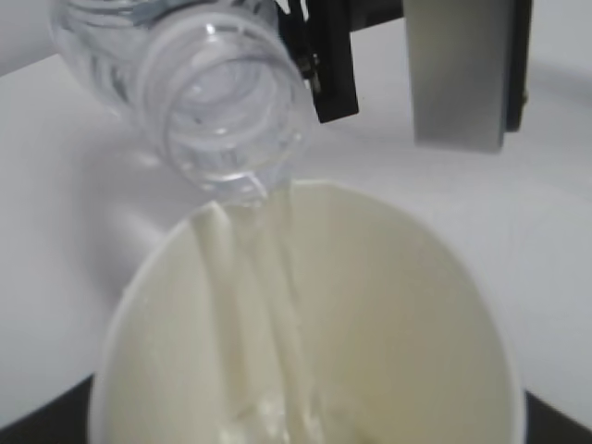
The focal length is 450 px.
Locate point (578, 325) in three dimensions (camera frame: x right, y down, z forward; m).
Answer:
(0.126, 0.053, 0.204)

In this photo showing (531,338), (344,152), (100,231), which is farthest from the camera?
(344,152)

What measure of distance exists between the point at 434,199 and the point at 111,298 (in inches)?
7.08

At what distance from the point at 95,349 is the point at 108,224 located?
2.98 inches

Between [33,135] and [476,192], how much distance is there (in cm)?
28.8

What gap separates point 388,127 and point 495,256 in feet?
0.396

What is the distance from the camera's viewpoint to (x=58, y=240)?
0.791 feet

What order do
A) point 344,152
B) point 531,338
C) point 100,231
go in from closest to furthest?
point 531,338 → point 100,231 → point 344,152

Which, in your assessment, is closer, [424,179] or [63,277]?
[63,277]

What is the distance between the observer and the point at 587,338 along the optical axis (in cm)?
20.0

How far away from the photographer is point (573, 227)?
0.813ft

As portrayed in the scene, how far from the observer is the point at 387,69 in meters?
0.369

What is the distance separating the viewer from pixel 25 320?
207 mm

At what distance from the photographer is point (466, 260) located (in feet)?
0.753

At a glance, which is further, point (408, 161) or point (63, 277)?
point (408, 161)

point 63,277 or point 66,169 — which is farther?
point 66,169

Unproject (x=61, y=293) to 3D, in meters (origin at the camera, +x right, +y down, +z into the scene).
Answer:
(-0.111, 0.041, 0.217)

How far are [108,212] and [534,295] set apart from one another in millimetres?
224

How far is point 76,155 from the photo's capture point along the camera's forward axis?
0.293 m

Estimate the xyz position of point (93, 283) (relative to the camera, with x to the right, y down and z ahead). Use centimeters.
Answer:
(-9.8, 3.7, 22.1)

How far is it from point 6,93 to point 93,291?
219mm

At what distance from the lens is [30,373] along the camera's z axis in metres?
0.189

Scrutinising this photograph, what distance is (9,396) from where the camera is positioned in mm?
181
